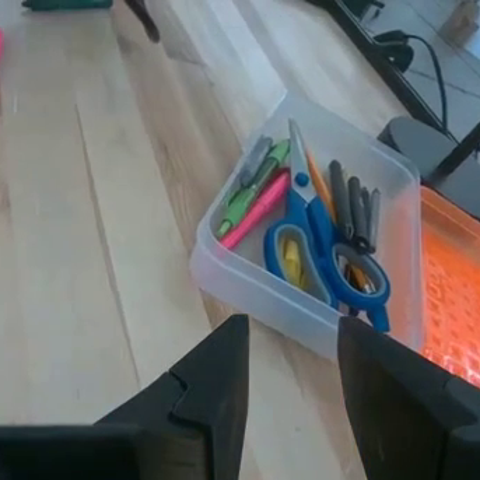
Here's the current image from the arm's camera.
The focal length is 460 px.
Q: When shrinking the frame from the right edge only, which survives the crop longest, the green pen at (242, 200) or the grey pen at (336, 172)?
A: the green pen
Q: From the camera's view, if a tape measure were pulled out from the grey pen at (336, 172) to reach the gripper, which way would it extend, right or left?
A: left
